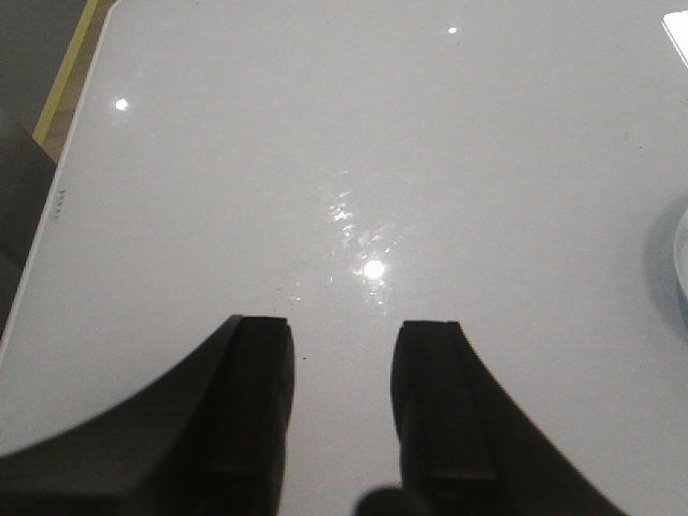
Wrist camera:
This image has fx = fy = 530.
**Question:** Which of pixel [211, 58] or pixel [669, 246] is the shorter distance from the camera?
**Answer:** pixel [669, 246]

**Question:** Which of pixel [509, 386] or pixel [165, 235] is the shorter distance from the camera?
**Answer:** pixel [509, 386]

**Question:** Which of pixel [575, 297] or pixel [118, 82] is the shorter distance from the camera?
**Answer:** pixel [575, 297]

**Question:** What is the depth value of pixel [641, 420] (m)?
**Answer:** 0.361

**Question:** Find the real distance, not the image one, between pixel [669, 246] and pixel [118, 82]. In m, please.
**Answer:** 0.637

